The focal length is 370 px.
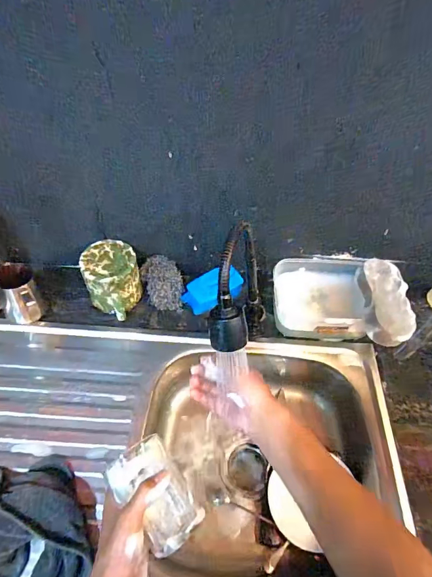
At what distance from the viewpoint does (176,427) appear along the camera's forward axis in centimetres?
67.7

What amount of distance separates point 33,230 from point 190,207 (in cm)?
29.1

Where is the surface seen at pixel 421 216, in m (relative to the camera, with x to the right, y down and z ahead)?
(0.379, -0.132, 0.674)

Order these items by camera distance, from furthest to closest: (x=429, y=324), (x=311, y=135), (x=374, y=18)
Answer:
(x=429, y=324)
(x=311, y=135)
(x=374, y=18)

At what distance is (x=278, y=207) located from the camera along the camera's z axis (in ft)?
2.31

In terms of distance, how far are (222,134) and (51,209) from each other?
1.126 ft

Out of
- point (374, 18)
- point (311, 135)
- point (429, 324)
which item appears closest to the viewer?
point (374, 18)

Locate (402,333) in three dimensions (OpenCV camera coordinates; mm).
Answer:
(305, 74, 600)

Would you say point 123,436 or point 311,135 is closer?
point 123,436

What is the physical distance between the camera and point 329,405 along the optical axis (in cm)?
67.5

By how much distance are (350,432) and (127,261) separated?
49.4cm

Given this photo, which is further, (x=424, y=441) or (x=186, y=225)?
(x=186, y=225)

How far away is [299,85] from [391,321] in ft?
1.39

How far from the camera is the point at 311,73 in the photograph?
60.5 cm

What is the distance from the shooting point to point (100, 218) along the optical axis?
27.94 inches

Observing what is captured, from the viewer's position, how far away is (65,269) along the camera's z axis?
70.4 centimetres

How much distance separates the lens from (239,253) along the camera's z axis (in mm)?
722

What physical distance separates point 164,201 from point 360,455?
0.57 metres

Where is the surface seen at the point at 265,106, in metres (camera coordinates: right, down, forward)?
(0.086, -0.315, 0.633)

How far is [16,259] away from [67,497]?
40.4 cm

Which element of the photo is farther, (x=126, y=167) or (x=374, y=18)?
(x=126, y=167)

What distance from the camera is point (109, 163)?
2.244 feet

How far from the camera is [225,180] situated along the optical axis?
2.272 ft
